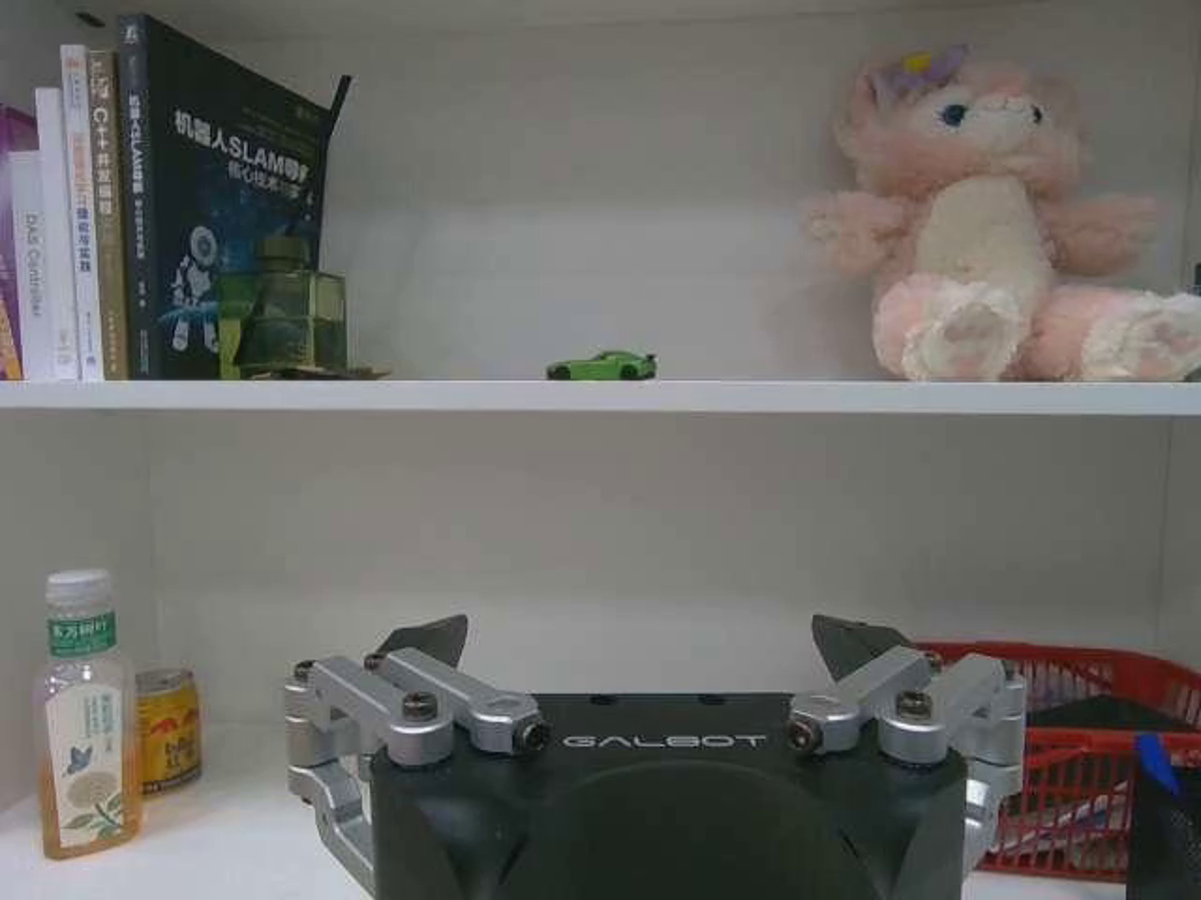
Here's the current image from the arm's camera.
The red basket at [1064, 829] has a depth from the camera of 51 cm.
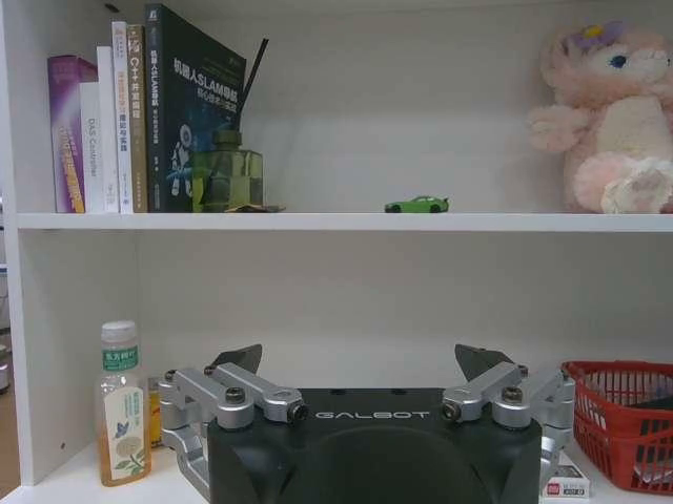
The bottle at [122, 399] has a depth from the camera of 52 cm.
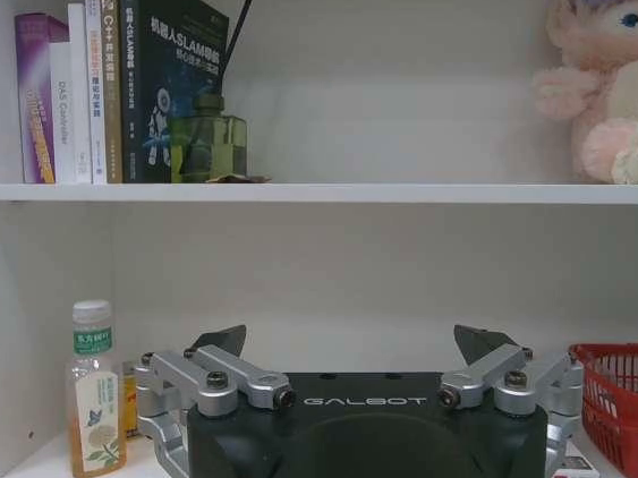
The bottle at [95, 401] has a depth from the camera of 52 cm.
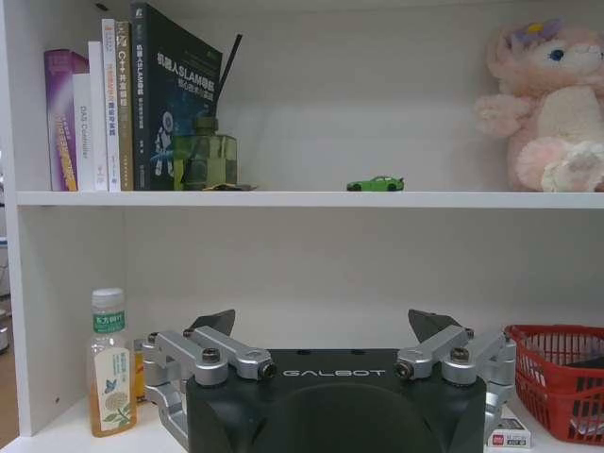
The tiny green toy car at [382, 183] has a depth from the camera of 53 cm.
